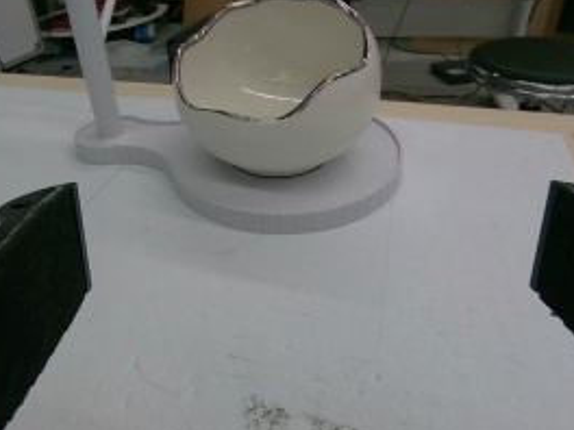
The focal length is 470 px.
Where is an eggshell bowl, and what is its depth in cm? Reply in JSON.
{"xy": [277, 72], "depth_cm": 33.5}
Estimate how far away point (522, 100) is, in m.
1.009
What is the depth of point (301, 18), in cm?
31.1
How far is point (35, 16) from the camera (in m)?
2.444
